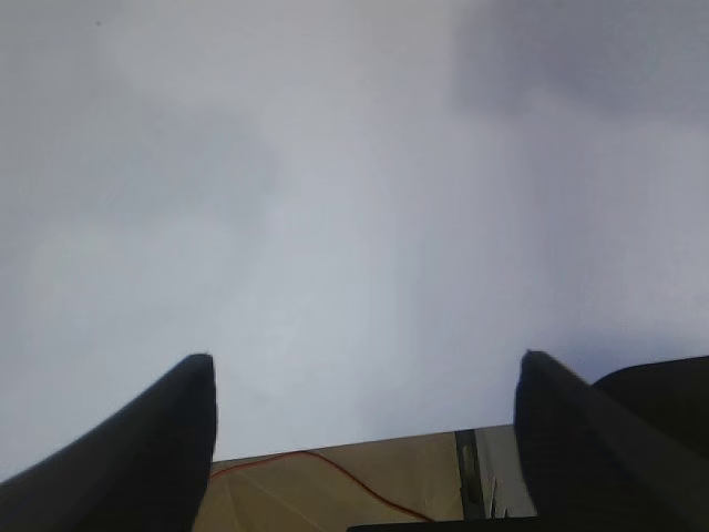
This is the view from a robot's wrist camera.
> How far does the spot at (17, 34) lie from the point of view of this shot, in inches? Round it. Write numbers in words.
Twelve inches
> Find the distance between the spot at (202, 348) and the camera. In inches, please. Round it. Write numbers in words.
Thirteen inches
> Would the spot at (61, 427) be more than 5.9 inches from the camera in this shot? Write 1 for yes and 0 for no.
1
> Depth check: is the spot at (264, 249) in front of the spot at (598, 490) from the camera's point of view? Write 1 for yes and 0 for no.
0
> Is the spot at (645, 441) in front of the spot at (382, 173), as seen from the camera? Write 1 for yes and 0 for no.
1
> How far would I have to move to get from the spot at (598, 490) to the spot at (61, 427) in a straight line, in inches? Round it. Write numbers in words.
Fourteen inches
